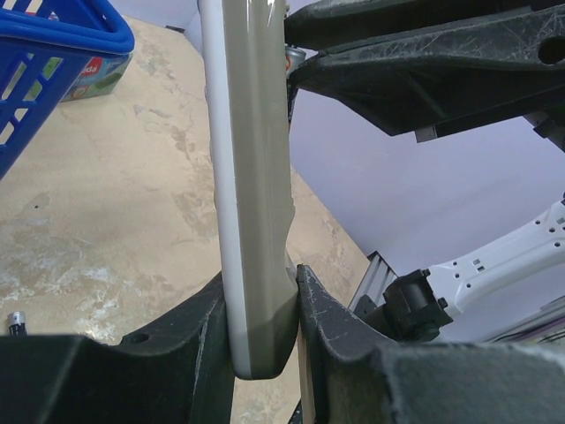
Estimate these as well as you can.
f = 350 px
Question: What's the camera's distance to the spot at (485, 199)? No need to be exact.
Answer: Around 69 centimeters.

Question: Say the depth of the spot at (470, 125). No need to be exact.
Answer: Around 14 centimeters.

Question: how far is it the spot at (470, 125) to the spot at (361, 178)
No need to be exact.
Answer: Around 64 centimeters.

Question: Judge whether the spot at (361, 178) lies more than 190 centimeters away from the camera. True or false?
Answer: False.

